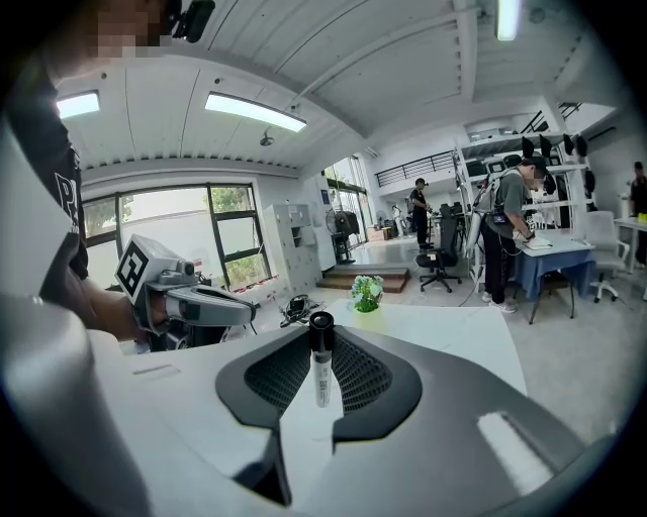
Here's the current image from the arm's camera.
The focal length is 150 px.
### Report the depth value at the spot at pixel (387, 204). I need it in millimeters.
Close to 5465 millimeters.

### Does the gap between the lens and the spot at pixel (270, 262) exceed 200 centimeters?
yes

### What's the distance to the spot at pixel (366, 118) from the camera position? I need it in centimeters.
Estimated at 200.6 centimeters.

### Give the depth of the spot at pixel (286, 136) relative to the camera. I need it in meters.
Roughly 2.194 meters.

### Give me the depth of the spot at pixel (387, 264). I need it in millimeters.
Approximately 3032 millimeters.

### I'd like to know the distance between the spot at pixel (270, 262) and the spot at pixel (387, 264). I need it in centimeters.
Somewhere around 250.5 centimeters.

